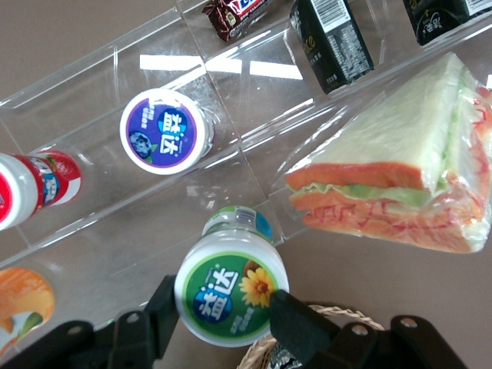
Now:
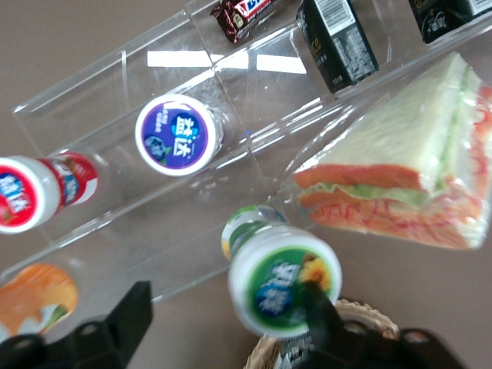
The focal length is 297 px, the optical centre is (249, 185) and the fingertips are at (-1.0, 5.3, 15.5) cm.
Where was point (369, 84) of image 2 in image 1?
[364, 84]
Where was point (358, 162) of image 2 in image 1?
[354, 160]
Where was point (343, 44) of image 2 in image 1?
[338, 41]
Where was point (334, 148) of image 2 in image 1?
[328, 147]
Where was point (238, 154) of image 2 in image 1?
[228, 154]
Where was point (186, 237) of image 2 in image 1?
[173, 240]
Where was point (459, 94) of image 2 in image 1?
[458, 92]
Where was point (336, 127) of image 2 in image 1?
[329, 127]
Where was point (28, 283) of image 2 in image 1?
[0, 288]
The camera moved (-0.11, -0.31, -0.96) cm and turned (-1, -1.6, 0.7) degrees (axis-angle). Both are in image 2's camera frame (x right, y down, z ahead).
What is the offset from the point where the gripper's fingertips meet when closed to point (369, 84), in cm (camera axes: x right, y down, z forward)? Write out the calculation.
Same point in image 1: (364, 84)
Lens distortion: small
Corrected for the turn = (364, 84) rotated by (1, 1.6, -0.7) degrees = (373, 76)
Disparity in y = 76 − 84 = -8 px, too small to triangulate
Depth by eye ≈ 21.7 cm
Right of the camera = (x − centre x) × depth / focal length = (369 − 249) × 21.7 / 297 = 8.8 cm
Down from the camera = (y − centre y) × depth / focal length = (84 − 185) × 21.7 / 297 = -7.4 cm
Offset = (right, down, depth) − fingertips = (8.8, -7.4, 21.7) − (-1.0, 5.3, 15.5) = (9.8, -12.7, 6.2) cm
If I closed now, would that point be between the fingertips? no
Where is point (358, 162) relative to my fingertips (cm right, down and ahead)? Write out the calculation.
Same point in image 1: (354, 160)
Lens distortion: small
Corrected for the turn = (354, 160) rotated by (1, 1.6, -0.7) degrees = (363, 153)
Disparity in y = 153 − 162 = -9 px, too small to triangulate
Depth by eye ≈ 14.8 cm
Right of the camera = (x − centre x) × depth / focal length = (358 − 249) × 14.8 / 297 = 5.4 cm
Down from the camera = (y − centre y) × depth / focal length = (162 − 185) × 14.8 / 297 = -1.1 cm
Offset = (right, down, depth) − fingertips = (5.4, -1.1, 14.8) − (-1.0, 5.3, 15.5) = (6.4, -6.4, -0.7) cm
If I closed now, would that point be between the fingertips? no
